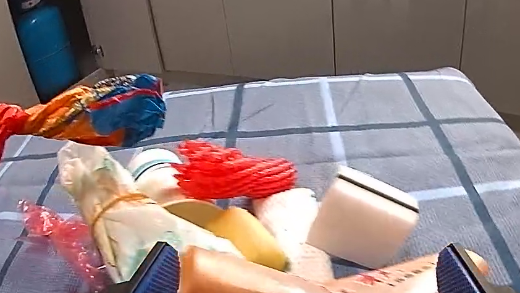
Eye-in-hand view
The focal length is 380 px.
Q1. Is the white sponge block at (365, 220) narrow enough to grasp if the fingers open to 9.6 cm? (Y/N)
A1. Y

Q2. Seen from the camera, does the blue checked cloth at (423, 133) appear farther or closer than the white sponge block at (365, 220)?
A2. farther

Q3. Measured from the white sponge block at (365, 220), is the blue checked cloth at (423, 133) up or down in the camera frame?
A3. up

